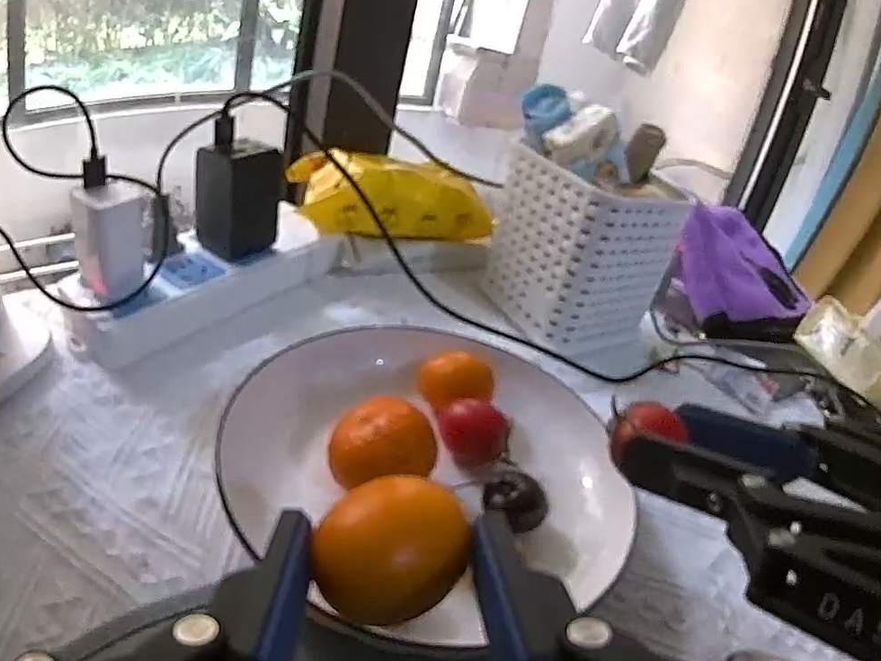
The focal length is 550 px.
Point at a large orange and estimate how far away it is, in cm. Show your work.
Position in the image: (389, 551)
Endpoints: (317, 585), (463, 513)
Span in pixels = √((463 - 317)² + (585 - 513)²) = 163 px
Real span ≈ 3.4 cm
Distance = focal length · real span / span in pixels = 550 · 3.4 / 163 = 11.5 cm
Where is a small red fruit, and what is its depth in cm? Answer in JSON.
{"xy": [649, 417], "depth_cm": 17.0}
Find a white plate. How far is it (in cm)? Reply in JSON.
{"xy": [284, 409], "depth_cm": 24.5}
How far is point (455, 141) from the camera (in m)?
1.959
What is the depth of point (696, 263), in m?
0.385
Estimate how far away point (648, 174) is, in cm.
31.8
